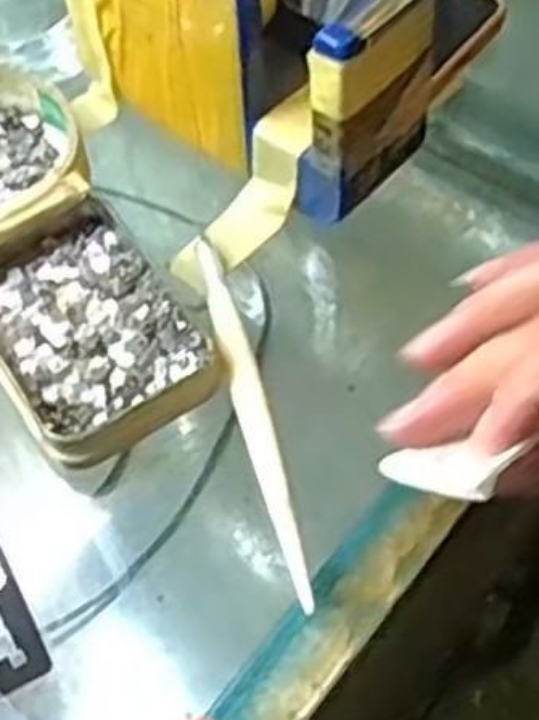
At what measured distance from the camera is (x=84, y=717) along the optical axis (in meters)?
0.43

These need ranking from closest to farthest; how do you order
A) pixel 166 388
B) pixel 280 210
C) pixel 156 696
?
pixel 166 388
pixel 280 210
pixel 156 696

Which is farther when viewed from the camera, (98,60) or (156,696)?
(156,696)

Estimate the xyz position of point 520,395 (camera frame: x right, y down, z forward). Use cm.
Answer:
(6.0, 0.9, 24.5)

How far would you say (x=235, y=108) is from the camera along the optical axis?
347mm

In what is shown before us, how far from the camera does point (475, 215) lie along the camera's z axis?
58.5cm

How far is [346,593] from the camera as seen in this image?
29.0 cm

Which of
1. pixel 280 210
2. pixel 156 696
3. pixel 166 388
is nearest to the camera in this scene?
pixel 166 388

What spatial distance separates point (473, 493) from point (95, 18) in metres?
0.23

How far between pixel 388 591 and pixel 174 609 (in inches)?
7.74

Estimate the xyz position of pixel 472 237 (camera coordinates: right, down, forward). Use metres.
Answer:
(0.114, -0.069, 0.577)

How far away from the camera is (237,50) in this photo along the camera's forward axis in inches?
12.83

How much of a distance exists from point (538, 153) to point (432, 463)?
0.38 meters

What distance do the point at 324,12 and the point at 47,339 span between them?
5.22 inches

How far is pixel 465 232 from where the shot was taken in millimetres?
580

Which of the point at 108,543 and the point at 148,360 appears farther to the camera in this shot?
the point at 108,543

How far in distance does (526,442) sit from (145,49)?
0.657 feet

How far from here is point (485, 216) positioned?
0.58 metres

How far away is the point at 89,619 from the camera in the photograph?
0.45m

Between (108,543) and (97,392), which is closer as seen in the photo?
(97,392)

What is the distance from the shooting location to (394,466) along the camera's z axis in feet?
0.89

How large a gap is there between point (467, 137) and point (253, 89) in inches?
11.93

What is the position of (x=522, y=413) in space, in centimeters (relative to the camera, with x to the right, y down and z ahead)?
(6.1, 1.3, 24.7)
